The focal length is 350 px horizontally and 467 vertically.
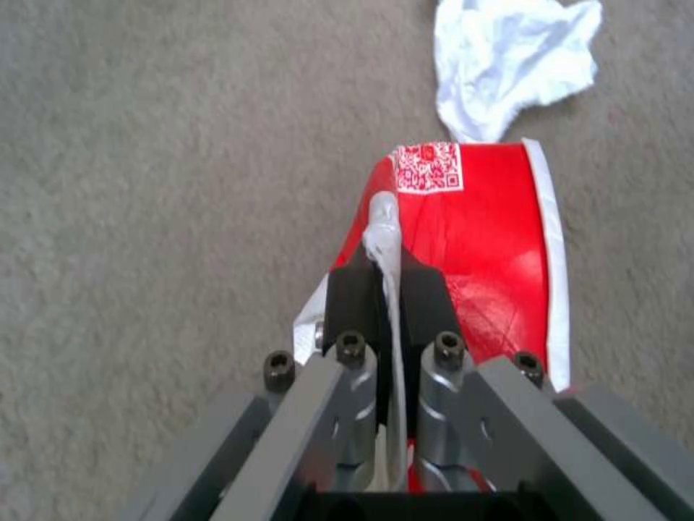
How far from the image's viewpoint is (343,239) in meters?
0.172

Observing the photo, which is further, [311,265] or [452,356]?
[311,265]

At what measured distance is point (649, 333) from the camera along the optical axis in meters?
0.188

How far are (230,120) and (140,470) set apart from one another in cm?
12.5

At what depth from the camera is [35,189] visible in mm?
156

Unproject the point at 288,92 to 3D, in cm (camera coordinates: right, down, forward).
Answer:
(-3.0, -6.4, 17.8)

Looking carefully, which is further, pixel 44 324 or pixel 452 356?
pixel 44 324

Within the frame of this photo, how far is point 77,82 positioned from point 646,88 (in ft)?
1.020

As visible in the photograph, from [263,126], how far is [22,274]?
11.6cm

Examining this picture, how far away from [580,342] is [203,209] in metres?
0.197

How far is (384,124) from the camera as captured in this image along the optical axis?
18.2 cm

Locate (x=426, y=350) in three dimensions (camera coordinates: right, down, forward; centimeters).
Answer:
(2.1, 1.8, 9.6)

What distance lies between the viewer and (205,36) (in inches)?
6.90

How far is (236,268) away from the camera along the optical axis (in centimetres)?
16.3

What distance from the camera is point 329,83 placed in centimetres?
18.1

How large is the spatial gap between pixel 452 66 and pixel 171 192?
14.1 cm

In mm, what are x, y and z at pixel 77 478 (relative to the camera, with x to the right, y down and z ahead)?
(-113, 68, 144)

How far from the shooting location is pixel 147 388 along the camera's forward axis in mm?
152

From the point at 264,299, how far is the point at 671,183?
0.771 feet

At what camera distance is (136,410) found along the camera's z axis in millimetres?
150
